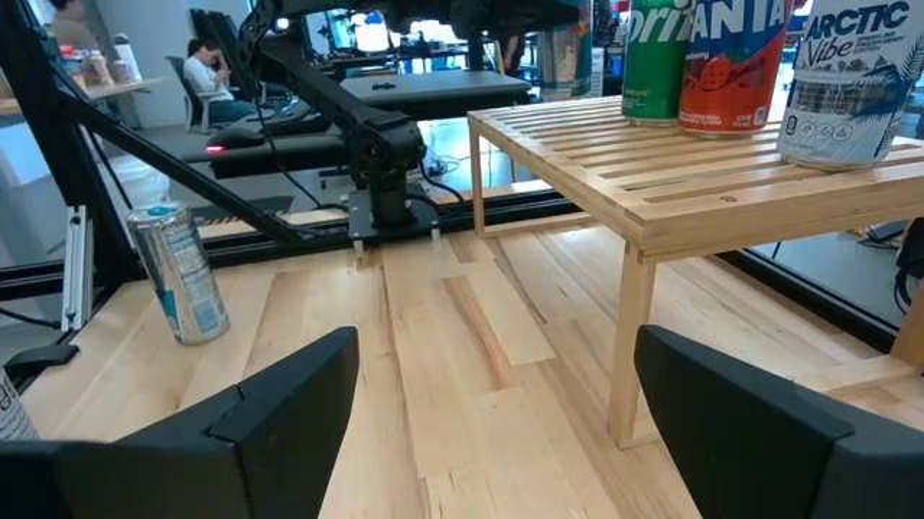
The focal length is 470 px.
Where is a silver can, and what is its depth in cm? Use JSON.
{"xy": [162, 224], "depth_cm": 40.8}
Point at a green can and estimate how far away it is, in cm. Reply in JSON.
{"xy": [661, 52], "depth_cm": 39.5}
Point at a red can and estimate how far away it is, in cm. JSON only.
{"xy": [737, 26], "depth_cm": 32.7}
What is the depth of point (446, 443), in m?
0.328
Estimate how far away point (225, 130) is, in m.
1.019
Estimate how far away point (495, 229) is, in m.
0.648
